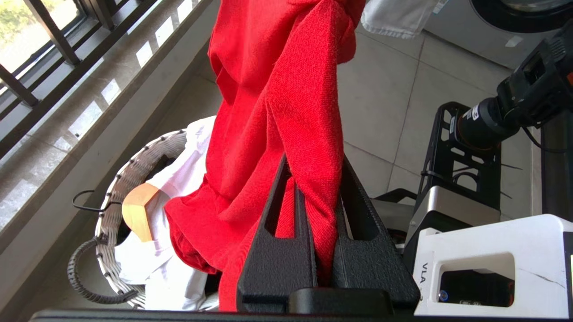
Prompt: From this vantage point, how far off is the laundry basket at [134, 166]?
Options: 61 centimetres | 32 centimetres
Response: 61 centimetres

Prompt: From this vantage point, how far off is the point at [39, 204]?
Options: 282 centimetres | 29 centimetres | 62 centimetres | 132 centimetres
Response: 62 centimetres

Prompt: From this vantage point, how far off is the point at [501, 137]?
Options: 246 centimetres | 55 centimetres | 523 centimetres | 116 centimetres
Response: 55 centimetres

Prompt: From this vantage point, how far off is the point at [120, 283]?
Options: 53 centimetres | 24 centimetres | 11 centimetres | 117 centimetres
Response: 53 centimetres

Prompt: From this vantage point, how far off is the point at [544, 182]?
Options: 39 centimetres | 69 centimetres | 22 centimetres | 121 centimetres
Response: 121 centimetres

